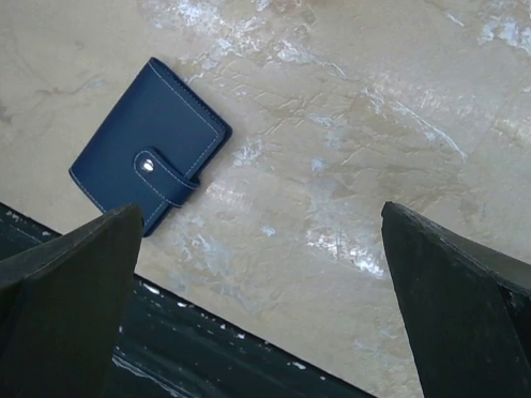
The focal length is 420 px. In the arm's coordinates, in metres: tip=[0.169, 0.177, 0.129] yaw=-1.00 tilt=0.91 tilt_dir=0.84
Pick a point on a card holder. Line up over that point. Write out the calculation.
Card holder: at (146, 155)
Spot straight below the gripper: (324, 189)
Offset right in the image: about -0.111 m
Offset up in the image: about 0.021 m
Image right, in the arm's axes = (cos(yaw), sin(yaw)) = (cos(-1.00), sin(-1.00)) = (0.540, -0.841)
Image up, in the arm's axes = (-sin(yaw), cos(yaw)) = (0.841, 0.540)
Move = offset right * image right + offset up * image up = -0.111 * (0.540, -0.841) + 0.021 * (0.841, 0.540) = (-0.042, 0.105) m
New position = tip + move = (0.169, 0.177) + (-0.042, 0.105) = (0.127, 0.282) m
Length of the move = sqrt((-0.042)^2 + 0.105^2) = 0.113 m
Lined up already (within 0.02 m)? 0.113 >= 0.02, so no
